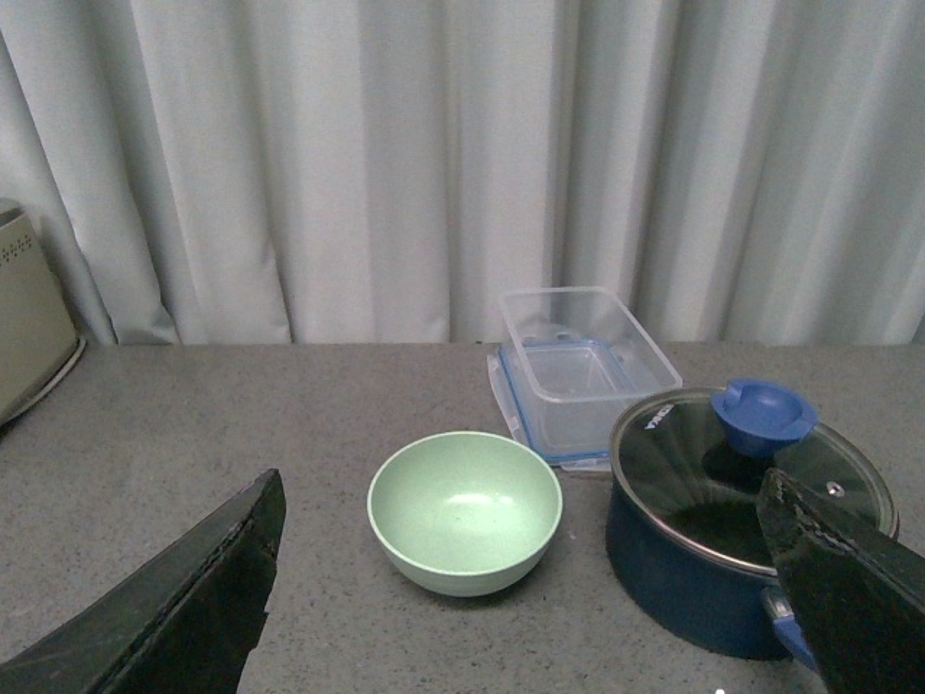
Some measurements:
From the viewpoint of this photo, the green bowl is 45 cm away.
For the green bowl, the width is 13 cm.
